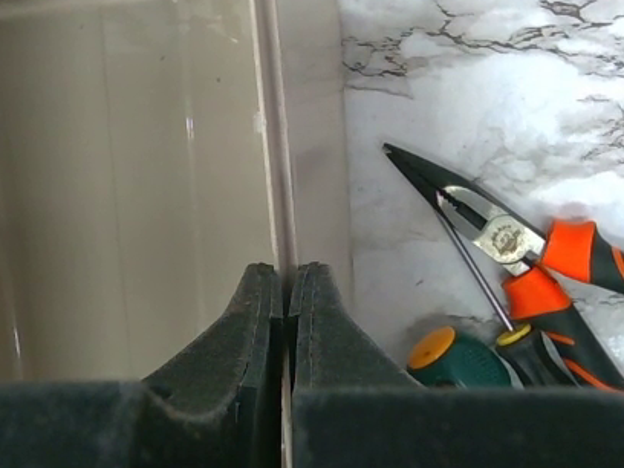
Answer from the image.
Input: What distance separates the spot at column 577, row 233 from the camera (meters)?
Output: 0.205 meters
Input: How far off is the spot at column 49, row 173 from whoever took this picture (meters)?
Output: 0.286 meters
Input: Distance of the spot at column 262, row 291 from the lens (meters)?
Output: 0.121 meters
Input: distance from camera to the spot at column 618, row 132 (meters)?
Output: 0.208 meters
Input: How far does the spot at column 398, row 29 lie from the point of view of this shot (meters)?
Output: 0.226 meters
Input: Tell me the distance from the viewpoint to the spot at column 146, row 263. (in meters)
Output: 0.282 meters
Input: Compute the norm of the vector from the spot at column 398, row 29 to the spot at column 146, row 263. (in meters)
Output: 0.154 meters
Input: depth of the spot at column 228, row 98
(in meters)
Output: 0.250 meters
